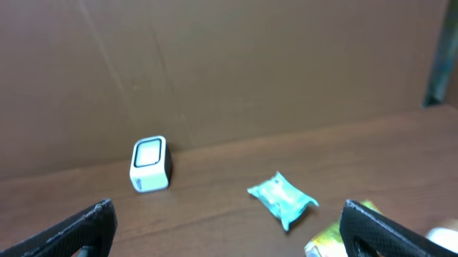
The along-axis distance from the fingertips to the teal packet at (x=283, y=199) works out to 27.8 cm.
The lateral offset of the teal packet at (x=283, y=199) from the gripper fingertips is 10.8 cm right.
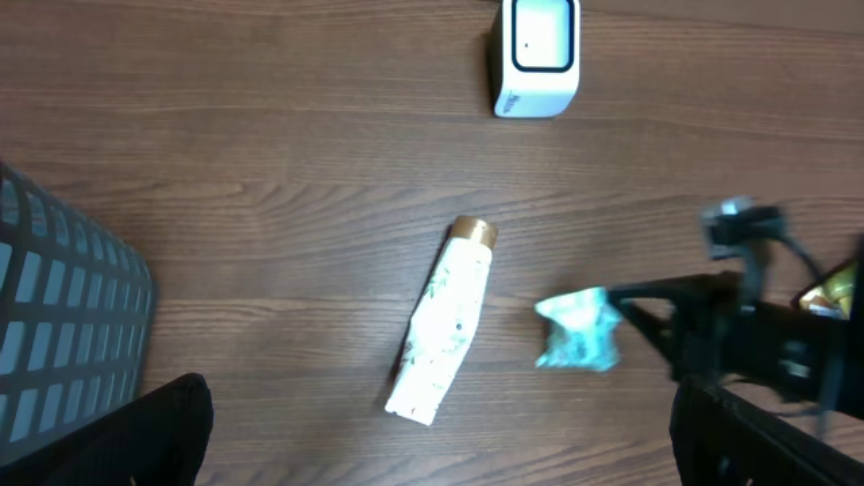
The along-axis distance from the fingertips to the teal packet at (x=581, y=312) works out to 28.0 cm.
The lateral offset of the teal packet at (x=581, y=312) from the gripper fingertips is 14.2 cm right.
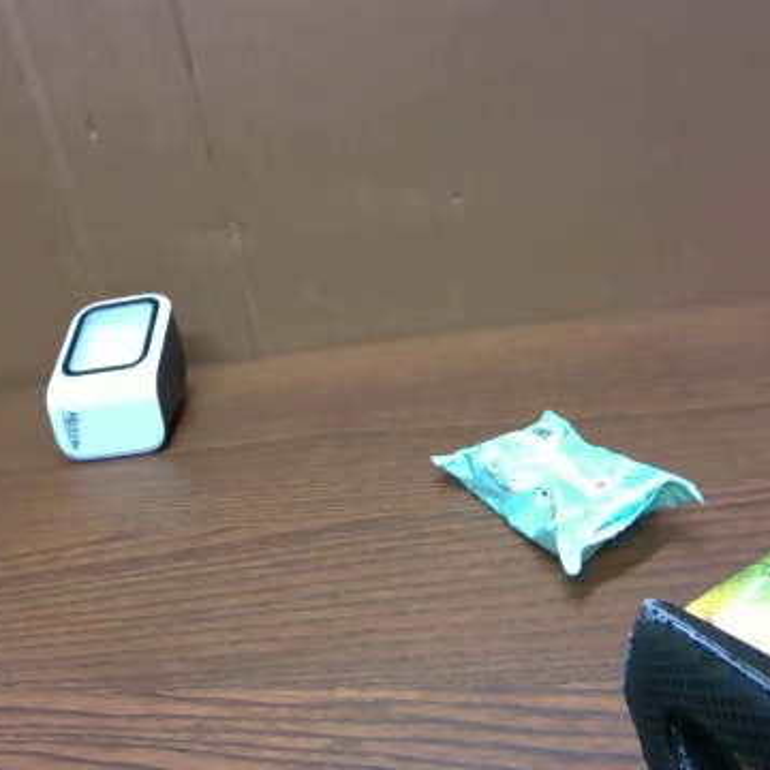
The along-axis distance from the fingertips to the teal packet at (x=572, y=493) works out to 22.1 cm.
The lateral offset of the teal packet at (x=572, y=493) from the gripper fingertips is 14.1 cm right.
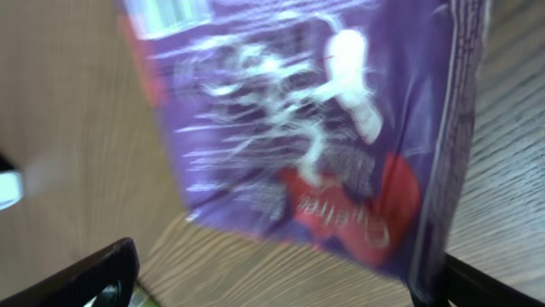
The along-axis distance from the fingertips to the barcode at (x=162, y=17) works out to 11.1 cm.
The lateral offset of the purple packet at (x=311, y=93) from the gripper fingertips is 2.2 cm right.
